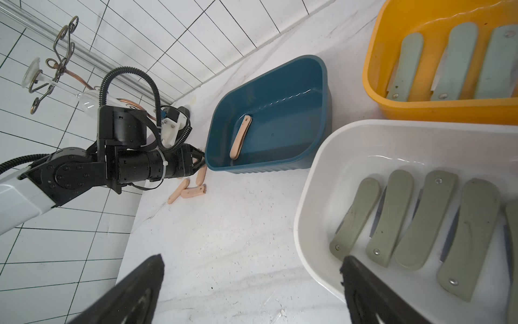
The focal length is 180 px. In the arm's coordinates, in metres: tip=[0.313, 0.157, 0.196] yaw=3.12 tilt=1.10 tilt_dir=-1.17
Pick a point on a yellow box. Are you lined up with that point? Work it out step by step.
Yellow box: at (405, 17)
Where the gripper would land if it went straight down: (344, 265)
Offset right in the image ≈ 0.141 m
Offset up in the image ≈ 0.261 m
Image right, in the arm's axes = (cos(yaw), sin(yaw)) = (cos(3.12), sin(3.12)) = (-1.000, 0.022)
Image up, in the arm's axes = (-sin(yaw), cos(yaw)) = (-0.022, -1.000)
Move = offset right × image right + offset up × image up = 0.141 × (-1.000, 0.022) + 0.261 × (-0.022, -1.000) = (-0.147, -0.258) m
New position = tip + move = (0.313, 0.157) + (-0.147, -0.258) = (0.166, -0.101) m
Distance to move = √((-0.147)² + (-0.258)²) = 0.297 m
Lined up (within 0.02 m)? 0.297 ≥ 0.02, so no
